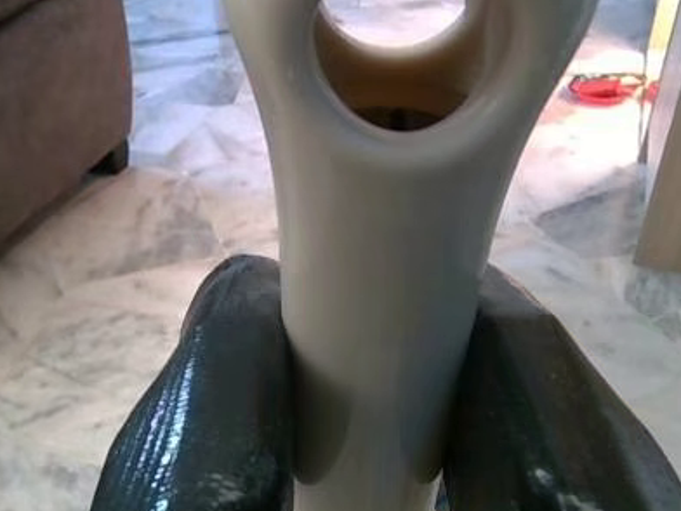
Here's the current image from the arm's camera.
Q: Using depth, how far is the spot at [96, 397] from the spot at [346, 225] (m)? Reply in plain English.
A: Close to 1.160 m.
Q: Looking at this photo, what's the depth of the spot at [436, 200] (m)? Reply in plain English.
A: The spot at [436, 200] sits about 0.062 m away.
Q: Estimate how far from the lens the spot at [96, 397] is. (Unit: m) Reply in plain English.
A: Somewhere near 1.127 m.
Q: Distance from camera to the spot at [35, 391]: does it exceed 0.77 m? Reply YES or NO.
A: YES
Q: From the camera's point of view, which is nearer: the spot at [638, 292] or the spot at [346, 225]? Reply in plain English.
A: The spot at [346, 225] is closest.
